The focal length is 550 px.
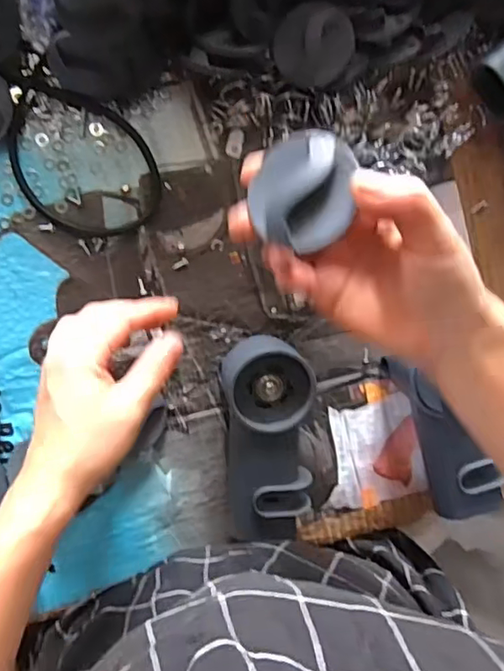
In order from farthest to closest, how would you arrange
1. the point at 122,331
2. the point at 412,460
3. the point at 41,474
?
the point at 412,460
the point at 122,331
the point at 41,474

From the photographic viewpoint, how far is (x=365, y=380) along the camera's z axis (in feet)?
1.64

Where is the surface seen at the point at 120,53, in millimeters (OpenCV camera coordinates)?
(-91, -193, 364)

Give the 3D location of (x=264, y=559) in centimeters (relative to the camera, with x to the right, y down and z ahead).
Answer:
(0.5, 16.0, 40.7)

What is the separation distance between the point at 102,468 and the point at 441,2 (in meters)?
0.43

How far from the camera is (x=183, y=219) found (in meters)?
0.44

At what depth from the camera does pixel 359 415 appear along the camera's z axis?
0.50 meters

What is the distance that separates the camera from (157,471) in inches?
18.50

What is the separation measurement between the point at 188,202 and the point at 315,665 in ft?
1.06

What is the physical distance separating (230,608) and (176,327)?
0.25 metres

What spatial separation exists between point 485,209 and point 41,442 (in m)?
0.39

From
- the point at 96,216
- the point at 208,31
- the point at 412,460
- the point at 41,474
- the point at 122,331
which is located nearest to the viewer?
the point at 41,474

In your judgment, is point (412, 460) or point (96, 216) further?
point (412, 460)

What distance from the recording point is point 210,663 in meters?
0.21

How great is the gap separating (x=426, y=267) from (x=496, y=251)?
0.25m

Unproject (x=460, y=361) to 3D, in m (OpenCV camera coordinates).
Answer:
(0.106, 0.013, 0.312)

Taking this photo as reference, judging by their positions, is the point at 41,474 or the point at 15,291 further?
the point at 15,291

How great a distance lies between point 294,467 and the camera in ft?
1.51

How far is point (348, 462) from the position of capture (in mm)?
503

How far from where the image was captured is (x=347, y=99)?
0.44 meters

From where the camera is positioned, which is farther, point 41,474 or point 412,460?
point 412,460

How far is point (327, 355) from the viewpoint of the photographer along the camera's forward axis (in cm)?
48.8

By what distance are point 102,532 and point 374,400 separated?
0.26 metres
